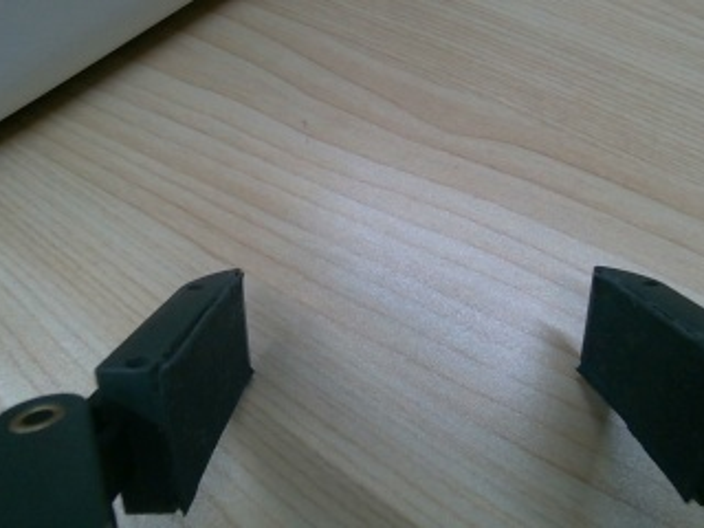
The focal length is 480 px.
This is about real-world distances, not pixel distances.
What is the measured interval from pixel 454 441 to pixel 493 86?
113 millimetres

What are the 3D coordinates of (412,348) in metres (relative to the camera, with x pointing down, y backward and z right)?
(0.020, -0.111, 0.014)

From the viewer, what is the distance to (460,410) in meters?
0.104

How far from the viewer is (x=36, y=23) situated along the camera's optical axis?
13.3 cm

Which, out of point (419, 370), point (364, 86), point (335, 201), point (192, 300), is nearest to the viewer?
point (192, 300)

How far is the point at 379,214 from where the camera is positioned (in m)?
0.131

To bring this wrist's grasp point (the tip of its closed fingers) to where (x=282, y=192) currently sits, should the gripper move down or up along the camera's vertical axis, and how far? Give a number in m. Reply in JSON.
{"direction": "up", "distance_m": 0.026}

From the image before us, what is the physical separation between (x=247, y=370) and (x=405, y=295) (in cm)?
4.1

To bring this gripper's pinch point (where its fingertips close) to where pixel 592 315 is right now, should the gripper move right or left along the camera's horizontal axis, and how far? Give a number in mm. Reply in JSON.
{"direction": "right", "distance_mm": 30}

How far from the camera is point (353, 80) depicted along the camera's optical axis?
0.158 metres

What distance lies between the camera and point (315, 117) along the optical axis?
150 millimetres

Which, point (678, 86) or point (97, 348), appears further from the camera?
point (678, 86)

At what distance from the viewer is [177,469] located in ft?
0.212

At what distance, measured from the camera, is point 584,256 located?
0.122m

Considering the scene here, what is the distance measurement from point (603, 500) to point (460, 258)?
6.2cm

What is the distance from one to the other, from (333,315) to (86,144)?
0.095 metres

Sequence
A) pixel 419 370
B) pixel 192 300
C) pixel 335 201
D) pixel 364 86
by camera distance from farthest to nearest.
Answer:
pixel 364 86, pixel 335 201, pixel 419 370, pixel 192 300

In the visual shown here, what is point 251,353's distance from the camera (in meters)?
0.113

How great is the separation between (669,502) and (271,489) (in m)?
0.080

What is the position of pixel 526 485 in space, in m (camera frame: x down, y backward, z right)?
(0.045, -0.095, 0.036)

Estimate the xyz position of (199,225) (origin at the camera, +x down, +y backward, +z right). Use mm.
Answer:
(-10, -131, -41)

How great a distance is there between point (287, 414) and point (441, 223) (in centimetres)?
6.3

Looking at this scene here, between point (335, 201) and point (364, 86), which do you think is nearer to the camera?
point (335, 201)

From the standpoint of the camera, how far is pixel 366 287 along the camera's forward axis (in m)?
0.119

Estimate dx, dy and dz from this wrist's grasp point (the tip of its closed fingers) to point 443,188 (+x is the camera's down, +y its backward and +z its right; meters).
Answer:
(-0.028, -0.023, 0.011)

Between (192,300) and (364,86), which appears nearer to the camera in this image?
(192,300)

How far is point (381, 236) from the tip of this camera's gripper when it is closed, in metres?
0.022
